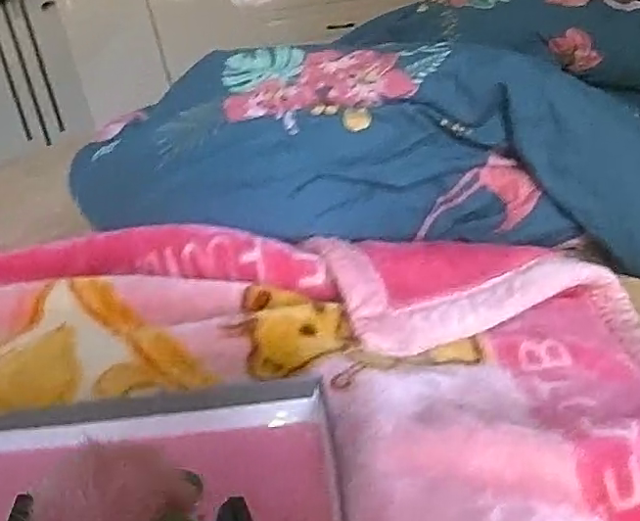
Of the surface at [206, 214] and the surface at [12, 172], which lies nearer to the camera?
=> Going with the surface at [206, 214].
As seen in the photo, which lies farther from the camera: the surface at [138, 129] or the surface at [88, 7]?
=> That would be the surface at [88, 7].
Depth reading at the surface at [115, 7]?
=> About 2.418 m.
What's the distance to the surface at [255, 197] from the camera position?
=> 0.613 m from the camera.
